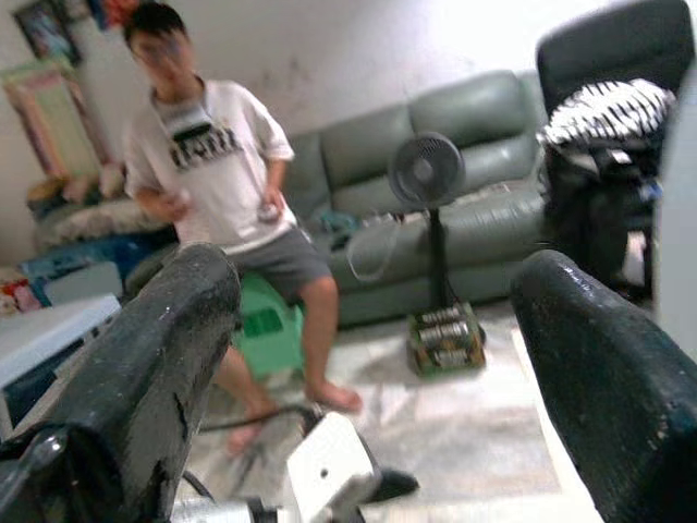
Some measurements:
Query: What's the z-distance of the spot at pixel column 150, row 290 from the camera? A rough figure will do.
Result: 8 cm
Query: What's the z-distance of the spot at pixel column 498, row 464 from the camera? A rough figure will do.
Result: 103 cm
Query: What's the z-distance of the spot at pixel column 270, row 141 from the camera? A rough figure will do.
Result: 135 cm
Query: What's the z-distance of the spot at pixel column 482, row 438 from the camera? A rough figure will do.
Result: 112 cm
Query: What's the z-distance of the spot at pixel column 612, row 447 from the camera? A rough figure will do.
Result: 7 cm
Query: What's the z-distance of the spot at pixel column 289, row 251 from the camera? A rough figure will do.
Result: 136 cm
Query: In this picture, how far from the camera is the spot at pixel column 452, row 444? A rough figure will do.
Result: 113 cm
